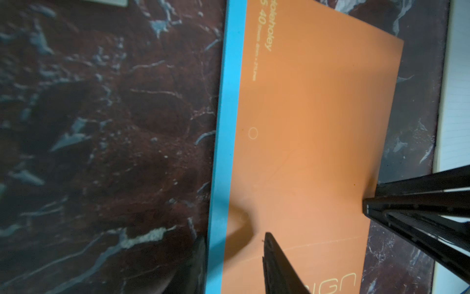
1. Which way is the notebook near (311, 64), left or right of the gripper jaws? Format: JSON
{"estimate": "right"}
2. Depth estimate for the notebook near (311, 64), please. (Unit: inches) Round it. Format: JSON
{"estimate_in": 4}
